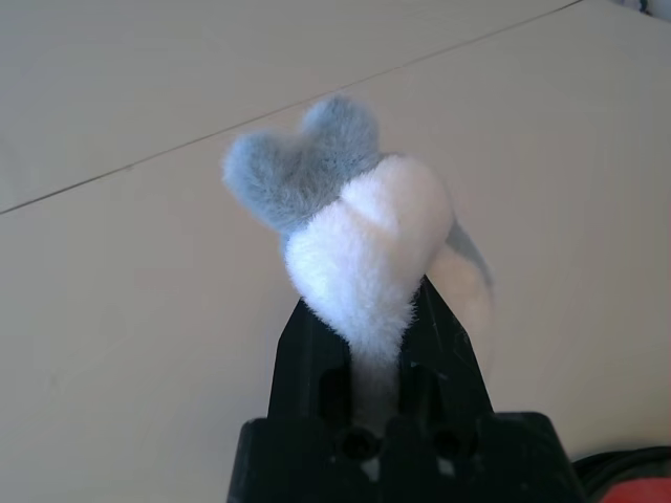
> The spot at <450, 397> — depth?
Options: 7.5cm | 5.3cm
7.5cm
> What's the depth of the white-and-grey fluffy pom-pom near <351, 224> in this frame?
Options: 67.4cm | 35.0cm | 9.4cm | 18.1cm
9.4cm
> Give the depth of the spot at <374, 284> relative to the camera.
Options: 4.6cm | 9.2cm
9.2cm
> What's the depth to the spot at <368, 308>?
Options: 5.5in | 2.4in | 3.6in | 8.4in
3.6in
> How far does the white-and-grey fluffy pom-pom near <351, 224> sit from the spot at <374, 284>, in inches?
0.6in.
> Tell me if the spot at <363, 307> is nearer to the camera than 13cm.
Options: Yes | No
Yes
